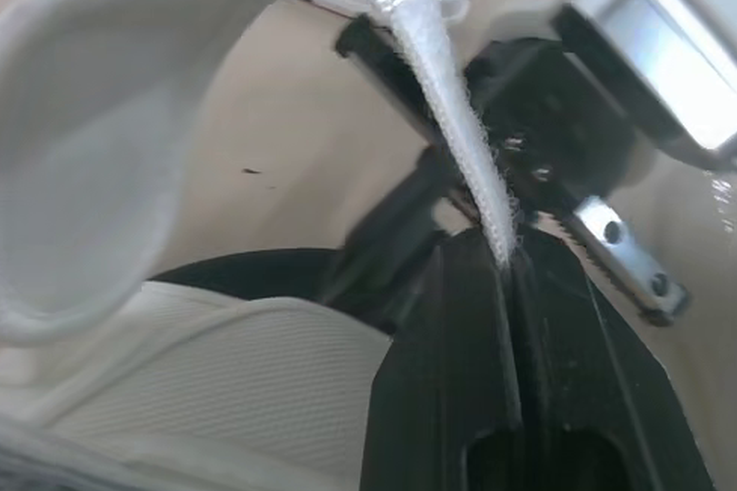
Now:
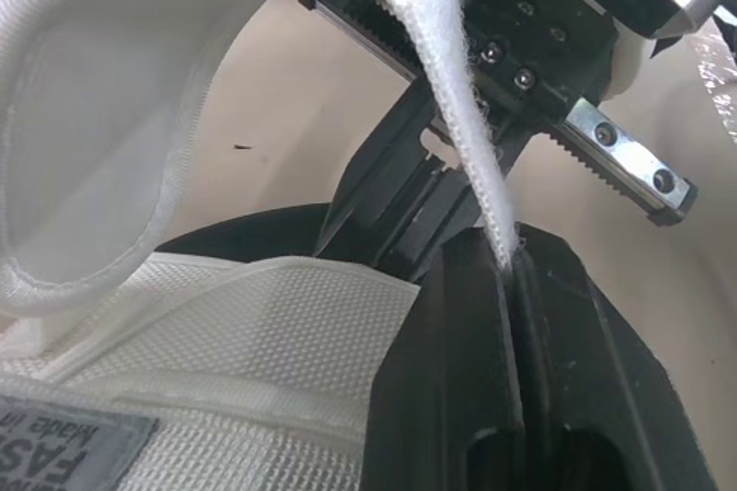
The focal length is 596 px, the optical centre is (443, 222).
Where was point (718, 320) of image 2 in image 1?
[696, 421]
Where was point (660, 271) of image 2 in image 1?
hidden
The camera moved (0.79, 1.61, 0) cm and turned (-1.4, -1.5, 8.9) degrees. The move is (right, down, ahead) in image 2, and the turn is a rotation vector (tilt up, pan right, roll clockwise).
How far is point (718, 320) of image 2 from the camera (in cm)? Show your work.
In image 1: (696, 421)
Lens distortion: small
Without the rotation = (696, 421) rotated by (1.4, 1.5, -8.9) degrees = (740, 365)
Disparity in y = 365 − 320 = 45 px
Pixels from centre = 365 − 222 = 143 px
Depth = (focal length × move down − pixels from centre × move ahead) ÷ disparity = (596 × 1.61 − 143 × 0) ÷ 45 = (959.56 − 0) ÷ 45 = 959.56 ÷ 45 = 21.3 cm
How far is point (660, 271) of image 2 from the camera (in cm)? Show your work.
In image 1: hidden, so can't triangulate
Depth by eye ≈ 21.6 cm
